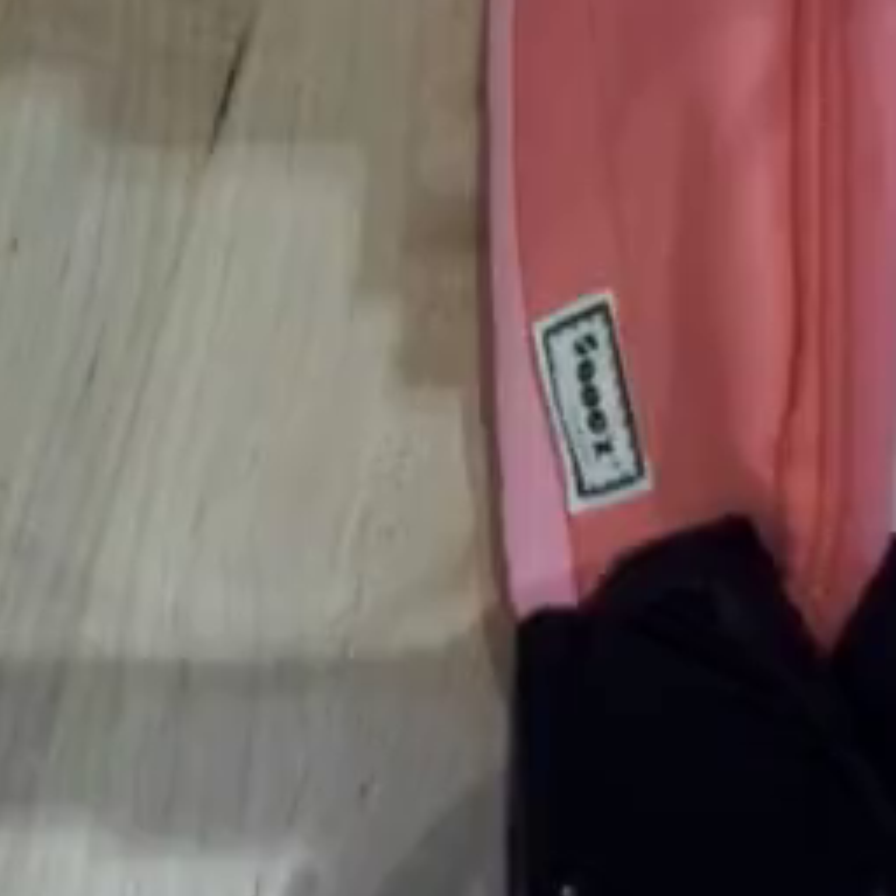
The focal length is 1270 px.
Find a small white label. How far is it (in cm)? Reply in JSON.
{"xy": [582, 372], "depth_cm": 23.0}
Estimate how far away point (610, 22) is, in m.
0.22
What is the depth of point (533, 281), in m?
0.24
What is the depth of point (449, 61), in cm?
29.1
